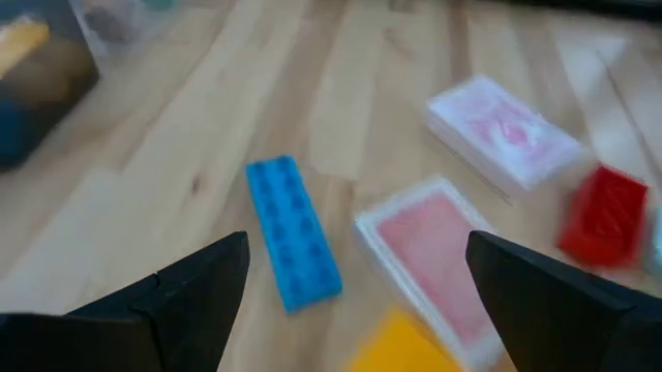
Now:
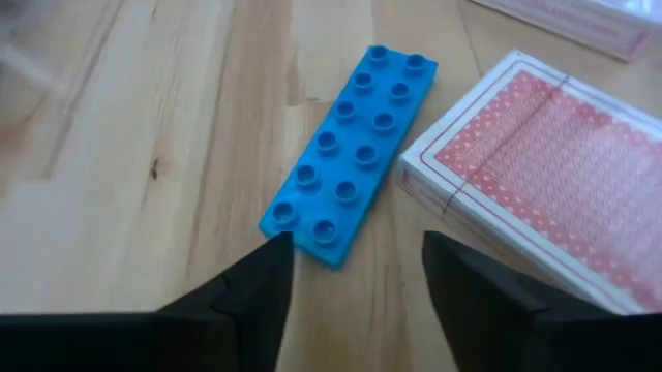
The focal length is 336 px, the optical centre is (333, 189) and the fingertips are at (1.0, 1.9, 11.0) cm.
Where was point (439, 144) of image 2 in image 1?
[379, 220]
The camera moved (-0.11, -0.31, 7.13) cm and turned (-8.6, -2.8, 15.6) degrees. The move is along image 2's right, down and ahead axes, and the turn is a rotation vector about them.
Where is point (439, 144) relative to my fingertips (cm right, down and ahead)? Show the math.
Match in image 1: (379, 220)
Lens distortion: small
Without the rotation = (379, 220) rotated by (8.6, 2.8, -15.6) degrees = (396, 154)
Shift in x = 396 − 439 = -43 px
Pixels from centre = 396 − 333 = 63 px
Depth = (focal length × move right − pixels from centre × move ahead) / shift = (336 × (-0.11) − 63 × 7.13) / (-43) = (-36.96 − 449.19) / (-43) = -486.15 / (-43) = 11.3 cm
Right of the camera = (x − centre x) × depth / focal length = (439 − 333) × 11.3 / 336 = 3.6 cm
Down from the camera = (y − centre y) × depth / focal length = (144 − 189) × 11.3 / 336 = -1.5 cm
Offset = (right, down, depth) − fingertips = (3.6, -1.5, 11.3) − (1.0, 1.9, 11.0) = (2.6, -3.4, 0.3) cm
Between the fingers? no
